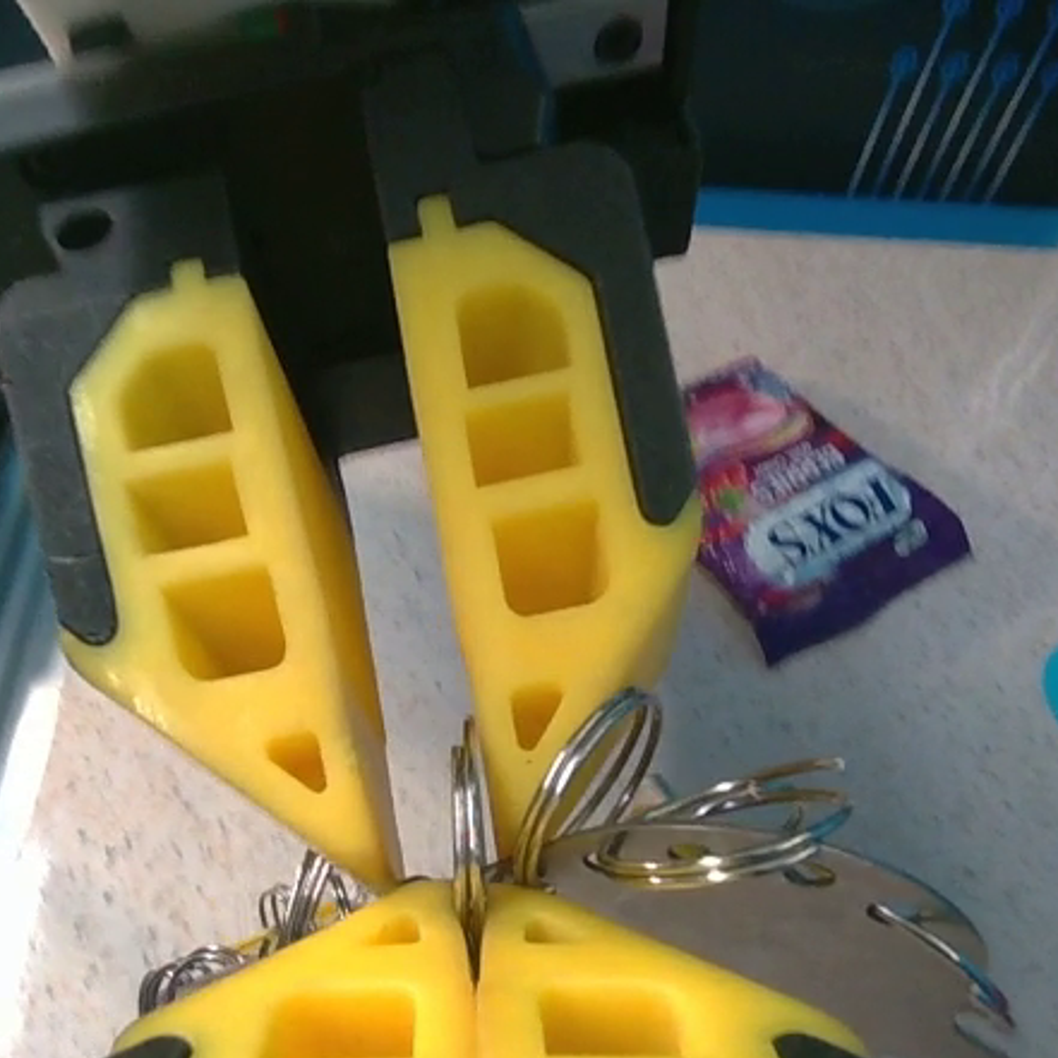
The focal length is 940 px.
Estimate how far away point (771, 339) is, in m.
0.57
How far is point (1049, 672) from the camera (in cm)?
42.0
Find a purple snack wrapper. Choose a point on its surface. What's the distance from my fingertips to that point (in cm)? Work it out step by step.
Where the fingertips would meet: at (478, 934), depth ≈ 9.3 cm
Purple snack wrapper: at (821, 533), depth ≈ 42.3 cm
Forward = object depth - fingertip depth = 42.3 - 9.3 = 33.0 cm
Right of the fingertips ≈ 16.0 cm
Down from the fingertips ≈ -5.8 cm
Distance = √(forward² + right² + down²) = √(33.0² + 16.0² + (-5.8)²) = 37.1 cm
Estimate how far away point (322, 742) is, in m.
0.09
